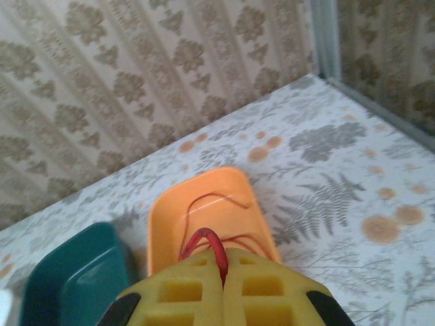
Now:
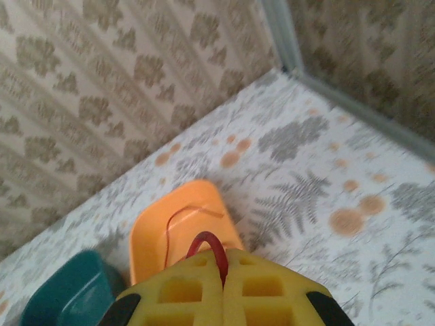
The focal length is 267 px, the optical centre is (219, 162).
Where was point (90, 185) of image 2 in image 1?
[110, 162]
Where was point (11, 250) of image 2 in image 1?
[21, 217]
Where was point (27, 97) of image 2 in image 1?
[67, 63]
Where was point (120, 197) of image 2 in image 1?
[139, 179]
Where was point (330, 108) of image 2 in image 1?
[368, 116]
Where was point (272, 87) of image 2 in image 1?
[307, 90]
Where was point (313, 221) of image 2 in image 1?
[343, 224]
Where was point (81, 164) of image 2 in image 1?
[105, 139]
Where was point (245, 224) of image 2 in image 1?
[270, 219]
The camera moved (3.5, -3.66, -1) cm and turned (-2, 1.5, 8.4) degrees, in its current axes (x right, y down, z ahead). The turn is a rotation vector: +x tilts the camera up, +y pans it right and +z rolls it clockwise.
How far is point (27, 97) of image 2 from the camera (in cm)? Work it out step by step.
Same point in image 1: (67, 63)
Lens distortion: small
Without the rotation = (67, 63) rotated by (2, -1.5, -8.4) degrees = (42, 75)
Parallax in y = 75 − 97 = -22 px
Pixels from centre = 75 − 162 = -87 px
Depth = (focal length × move down − pixels from centre × move ahead) / parallax = (267 × (-3.66) − (-87) × (-1)) / (-22) = (-977.22 − 87) / (-22) = -1064.22 / (-22) = 48.4 cm
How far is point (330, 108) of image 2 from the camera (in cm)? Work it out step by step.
Same point in image 1: (368, 116)
Lens distortion: small
Without the rotation = (368, 116) rotated by (2, -1.5, -8.4) degrees = (351, 86)
Parallax in y = 86 − 108 = -22 px
Pixels from centre = 86 − 162 = -76 px
Depth = (focal length × move down − pixels from centre × move ahead) / parallax = (267 × (-3.66) − (-76) × (-1)) / (-22) = (-977.22 − 76) / (-22) = -1053.22 / (-22) = 47.9 cm
